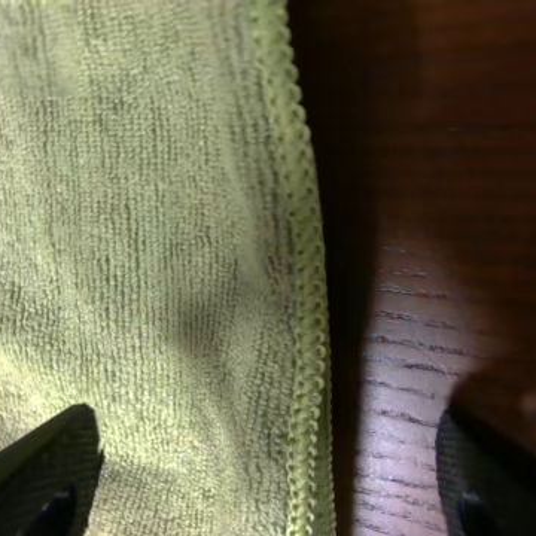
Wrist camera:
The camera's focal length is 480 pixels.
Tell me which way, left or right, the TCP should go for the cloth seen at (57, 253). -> Left.
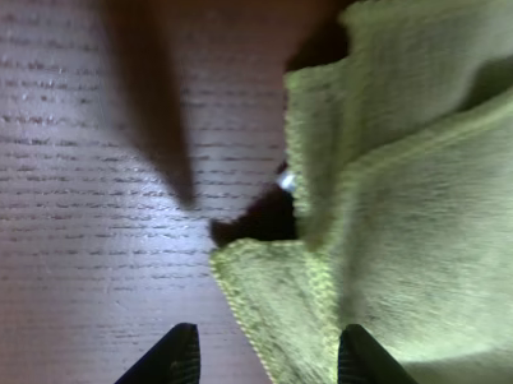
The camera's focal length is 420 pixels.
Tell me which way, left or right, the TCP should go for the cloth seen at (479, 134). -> Right.
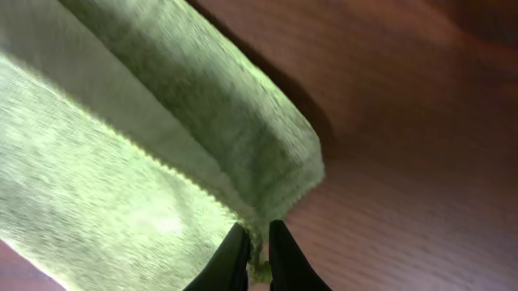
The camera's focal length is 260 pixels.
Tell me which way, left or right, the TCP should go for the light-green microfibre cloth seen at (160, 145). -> Left.
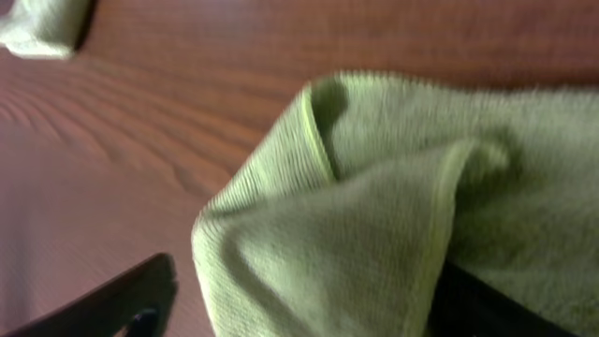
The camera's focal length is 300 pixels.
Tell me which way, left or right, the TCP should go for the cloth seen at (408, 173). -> Right.
